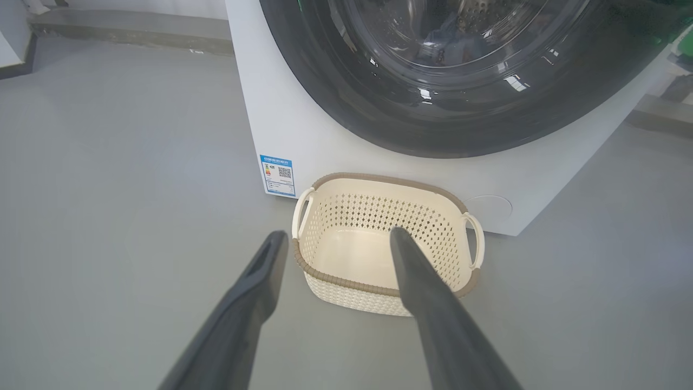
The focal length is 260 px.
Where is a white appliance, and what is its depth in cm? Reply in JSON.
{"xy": [506, 183], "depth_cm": 46.3}
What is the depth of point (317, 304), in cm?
45.1
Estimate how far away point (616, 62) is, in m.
0.270
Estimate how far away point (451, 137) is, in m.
0.372
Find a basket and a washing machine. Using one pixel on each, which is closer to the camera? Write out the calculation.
Basket: at (359, 203), depth ~ 53.2 cm
Washing machine: at (465, 96), depth ~ 35.8 cm
Compare the depths: 35.8 < 53.2
Closer: washing machine
